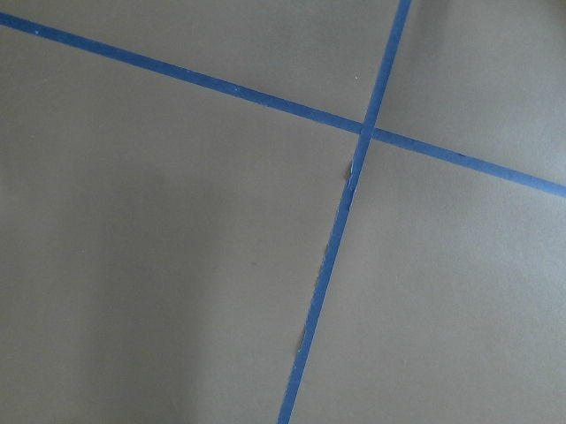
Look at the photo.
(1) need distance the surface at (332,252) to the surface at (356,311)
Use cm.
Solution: 5.7 centimeters
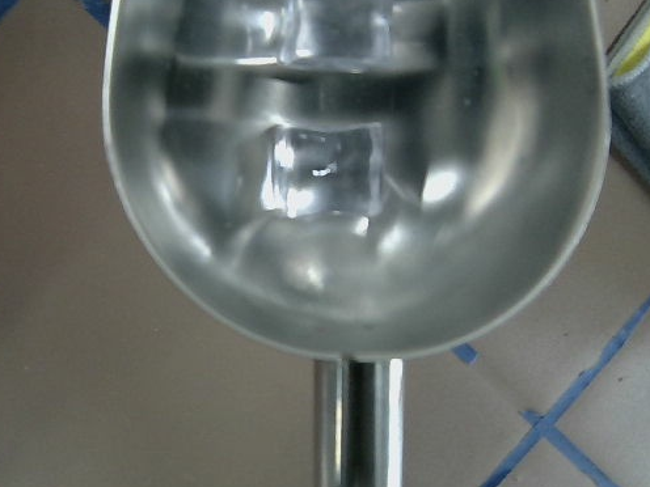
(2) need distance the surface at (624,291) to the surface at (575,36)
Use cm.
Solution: 30.7 centimeters
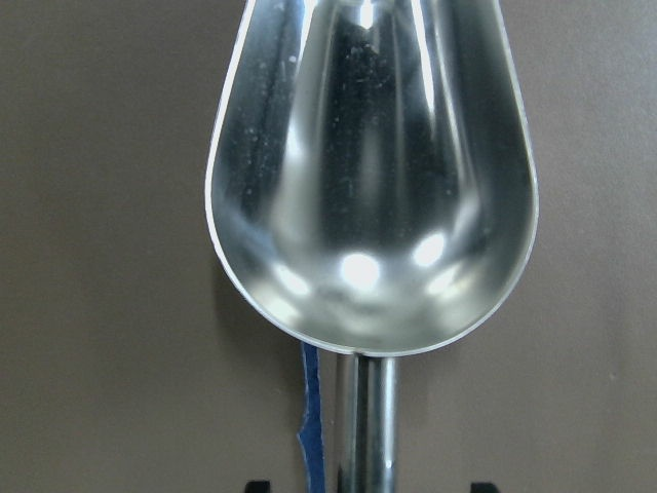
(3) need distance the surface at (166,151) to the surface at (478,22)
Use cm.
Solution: 11.5 centimeters
